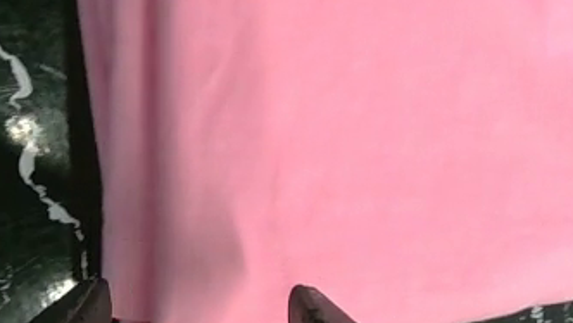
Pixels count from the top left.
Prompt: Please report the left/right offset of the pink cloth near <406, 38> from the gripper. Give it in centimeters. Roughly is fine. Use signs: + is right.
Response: 6

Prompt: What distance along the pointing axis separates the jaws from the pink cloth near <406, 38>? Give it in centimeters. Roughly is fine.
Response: 8

